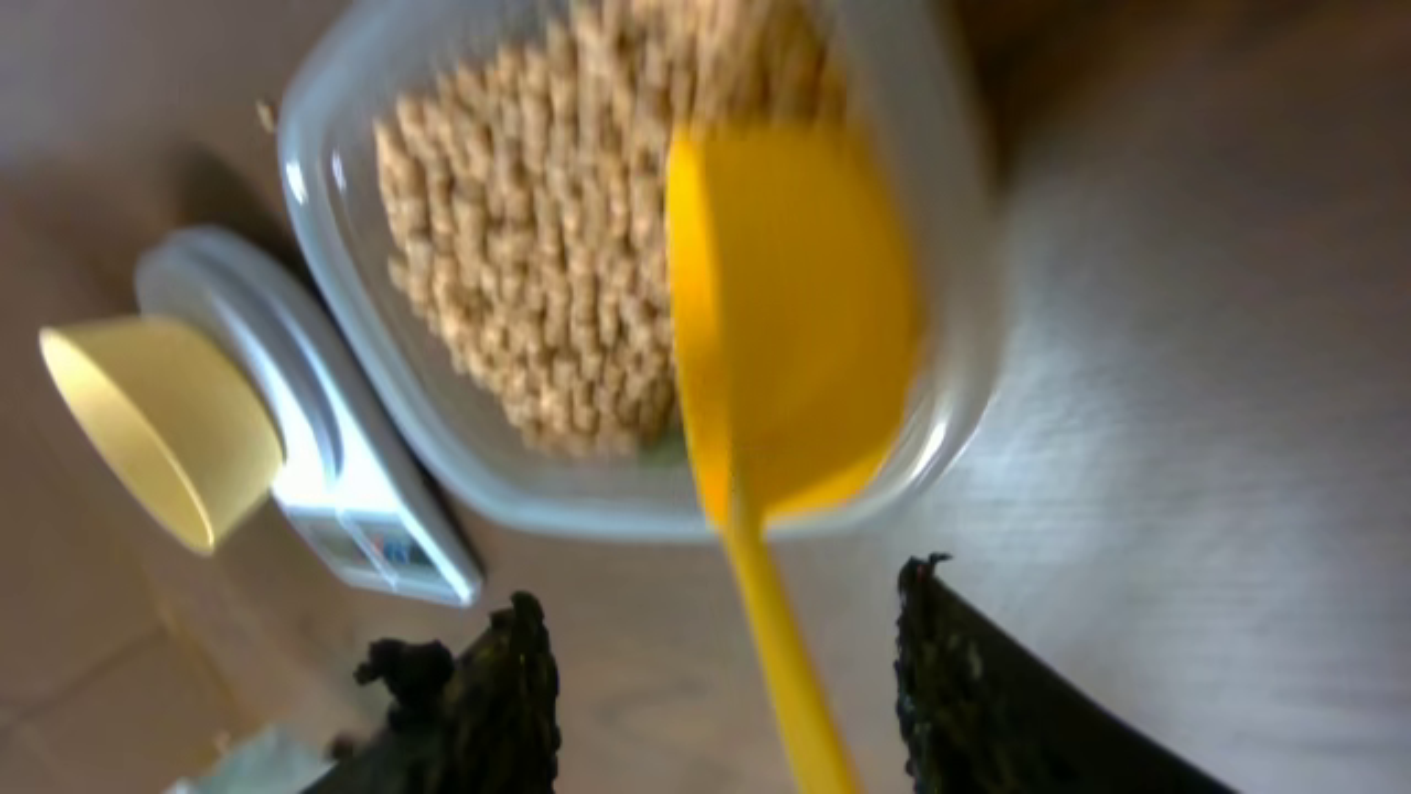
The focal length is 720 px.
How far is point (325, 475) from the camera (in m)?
0.357
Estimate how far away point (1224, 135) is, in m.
0.131
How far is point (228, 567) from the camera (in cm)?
67.5
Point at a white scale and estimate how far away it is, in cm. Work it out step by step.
Pixel: (356, 497)
Edges: (177, 232), (438, 601)
Size in the image = √((438 - 177)² + (601 - 232)²) = 452 px
True size ≈ 22.6 cm
Distance = focal length · true size / size in the image = 720 · 22.6 / 452 = 36.0 cm
